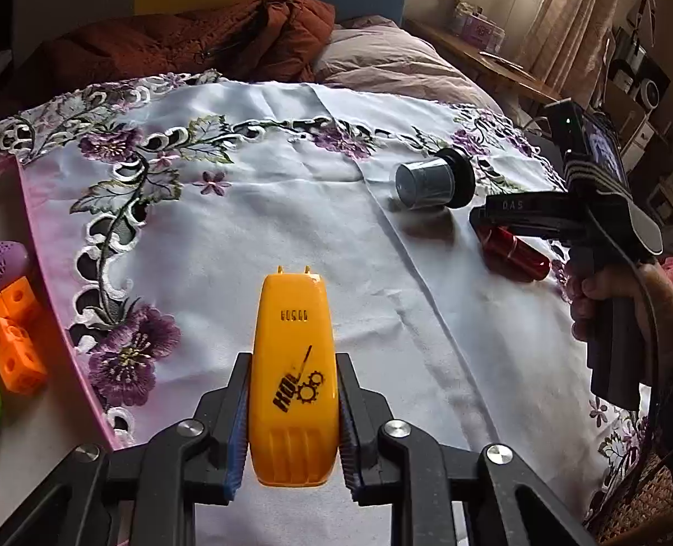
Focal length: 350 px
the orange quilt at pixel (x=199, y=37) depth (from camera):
20 in
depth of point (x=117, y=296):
7 in
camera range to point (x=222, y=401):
3 in
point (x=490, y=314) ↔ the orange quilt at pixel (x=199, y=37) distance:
26 in
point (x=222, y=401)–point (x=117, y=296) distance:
6 in
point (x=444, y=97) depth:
22 in
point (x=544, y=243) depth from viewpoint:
13 in
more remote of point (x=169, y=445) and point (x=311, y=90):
point (x=311, y=90)
